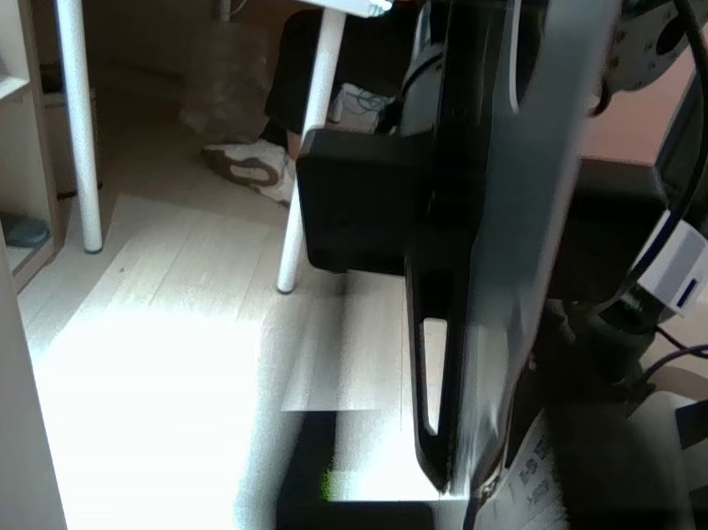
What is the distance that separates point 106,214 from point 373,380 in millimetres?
824

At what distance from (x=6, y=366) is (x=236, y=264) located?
100.4cm

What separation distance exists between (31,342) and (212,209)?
614 mm

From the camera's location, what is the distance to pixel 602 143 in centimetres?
229.1

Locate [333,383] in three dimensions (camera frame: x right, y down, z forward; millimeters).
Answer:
(-45, 264, 1199)

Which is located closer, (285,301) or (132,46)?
(285,301)

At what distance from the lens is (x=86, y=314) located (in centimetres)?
118.5

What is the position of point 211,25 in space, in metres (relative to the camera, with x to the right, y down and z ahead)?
(-0.437, -0.736, 1.684)

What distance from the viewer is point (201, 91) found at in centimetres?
172.9

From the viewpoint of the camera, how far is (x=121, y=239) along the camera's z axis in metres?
1.389

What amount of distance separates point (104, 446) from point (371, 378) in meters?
0.553

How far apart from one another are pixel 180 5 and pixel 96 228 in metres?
1.099

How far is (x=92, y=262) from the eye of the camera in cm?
130.7

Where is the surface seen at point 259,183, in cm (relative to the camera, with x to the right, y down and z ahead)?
(-28.3, -24.6, 165.5)

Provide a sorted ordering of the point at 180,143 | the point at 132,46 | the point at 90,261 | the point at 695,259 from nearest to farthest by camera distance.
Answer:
the point at 695,259 → the point at 90,261 → the point at 180,143 → the point at 132,46

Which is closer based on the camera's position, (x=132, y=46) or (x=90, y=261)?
(x=90, y=261)

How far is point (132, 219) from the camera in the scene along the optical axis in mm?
1455

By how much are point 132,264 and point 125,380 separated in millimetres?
347

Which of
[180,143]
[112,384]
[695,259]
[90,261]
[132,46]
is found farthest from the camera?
[132,46]

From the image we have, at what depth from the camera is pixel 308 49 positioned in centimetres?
141.1

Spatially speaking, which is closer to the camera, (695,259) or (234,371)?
(695,259)

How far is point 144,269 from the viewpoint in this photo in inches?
52.28

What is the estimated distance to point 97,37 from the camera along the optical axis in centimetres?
212.7
